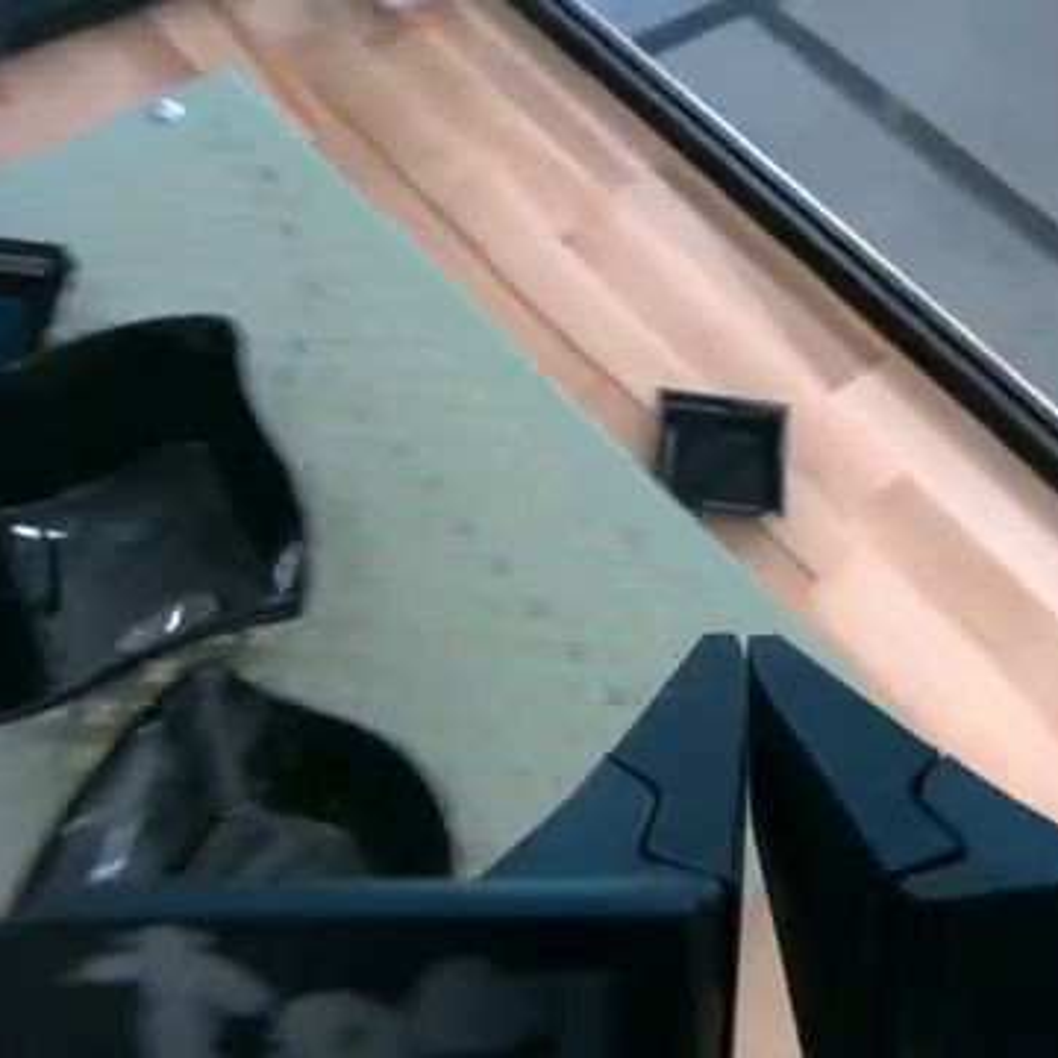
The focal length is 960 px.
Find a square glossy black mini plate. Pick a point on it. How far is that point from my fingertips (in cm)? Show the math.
Where the fingertips would meet: pixel (767, 692), depth ≈ 10.9 cm
Square glossy black mini plate: pixel (721, 430), depth ≈ 45.4 cm
Forward = object depth − fingertip depth = 45.4 − 10.9 = 34.5 cm
Right of the fingertips ≈ 1.2 cm
Down from the fingertips ≈ -6.5 cm
Total distance = √(forward² + right² + down²) = √(34.5² + 1.2² + (-6.5)²) = 35.1 cm
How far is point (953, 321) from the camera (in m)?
0.49
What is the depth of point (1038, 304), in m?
1.65
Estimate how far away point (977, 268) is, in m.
1.68
